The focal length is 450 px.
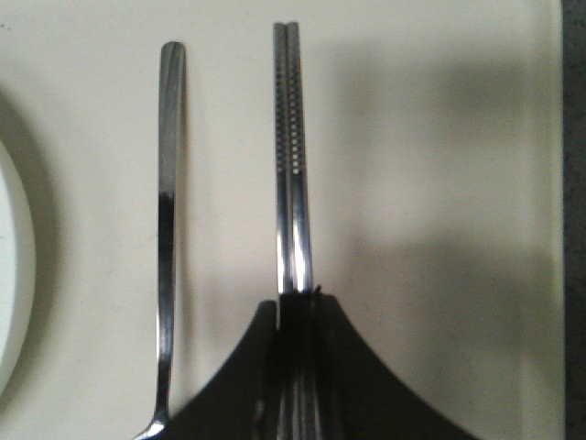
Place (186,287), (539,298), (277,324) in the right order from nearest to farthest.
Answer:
1. (277,324)
2. (539,298)
3. (186,287)

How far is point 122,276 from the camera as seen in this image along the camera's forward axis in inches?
6.95

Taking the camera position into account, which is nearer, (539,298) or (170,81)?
(539,298)

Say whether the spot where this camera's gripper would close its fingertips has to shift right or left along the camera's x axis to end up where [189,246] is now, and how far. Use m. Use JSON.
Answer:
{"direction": "left", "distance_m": 0.041}

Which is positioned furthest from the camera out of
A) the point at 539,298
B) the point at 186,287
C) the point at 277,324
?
the point at 186,287

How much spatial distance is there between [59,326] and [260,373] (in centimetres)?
13.2

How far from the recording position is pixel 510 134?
0.154m

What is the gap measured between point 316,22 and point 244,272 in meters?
0.097

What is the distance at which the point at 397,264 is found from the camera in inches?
6.23

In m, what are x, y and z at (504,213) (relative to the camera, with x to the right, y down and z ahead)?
(0.072, 0.001, 0.153)

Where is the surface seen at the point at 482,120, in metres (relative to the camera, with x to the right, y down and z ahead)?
(0.066, -0.031, 0.156)

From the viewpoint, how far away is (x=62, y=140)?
0.185 meters

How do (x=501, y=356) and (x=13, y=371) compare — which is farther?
(x=13, y=371)

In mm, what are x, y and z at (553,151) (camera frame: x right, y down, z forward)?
(88, -19, 152)

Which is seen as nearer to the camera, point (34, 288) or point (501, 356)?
point (501, 356)

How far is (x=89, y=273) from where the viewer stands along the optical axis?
17.9 centimetres

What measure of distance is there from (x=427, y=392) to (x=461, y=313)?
0.029 meters

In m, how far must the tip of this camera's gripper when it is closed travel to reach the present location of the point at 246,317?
0.054

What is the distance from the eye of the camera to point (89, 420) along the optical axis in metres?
0.174

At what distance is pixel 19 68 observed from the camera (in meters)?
0.192

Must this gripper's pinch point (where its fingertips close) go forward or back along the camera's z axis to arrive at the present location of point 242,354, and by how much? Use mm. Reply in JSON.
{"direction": "back", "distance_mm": 29}

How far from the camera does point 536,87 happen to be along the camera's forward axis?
152 millimetres

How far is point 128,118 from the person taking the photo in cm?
18.1

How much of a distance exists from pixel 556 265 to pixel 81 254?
17.3 cm

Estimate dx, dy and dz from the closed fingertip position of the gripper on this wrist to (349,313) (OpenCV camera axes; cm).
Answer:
(1.8, 0.5, 4.3)

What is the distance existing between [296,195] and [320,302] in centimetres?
2.9

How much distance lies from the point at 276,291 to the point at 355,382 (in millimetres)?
90
